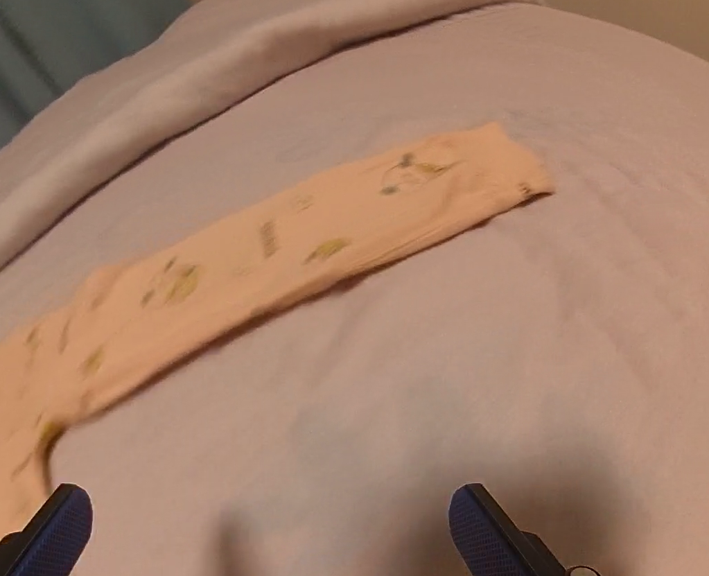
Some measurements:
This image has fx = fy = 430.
Q1. From the camera, how far is pixel (240, 483)?
A1. 4.4 inches.

Q2. Tell me how far into the scene pixel (217, 188) sits, measured from the camera.
A2. 9.5 inches.

Q3. From the camera, how far is pixel (337, 333)?
A3. 5.4 inches.

Q4. Distance, pixel (279, 145) to pixel (141, 245)?
A4. 4.2 inches.

Q5. Of pixel (141, 245) and pixel (353, 65), which one is farther from the camera?
A5. Pixel (353, 65).

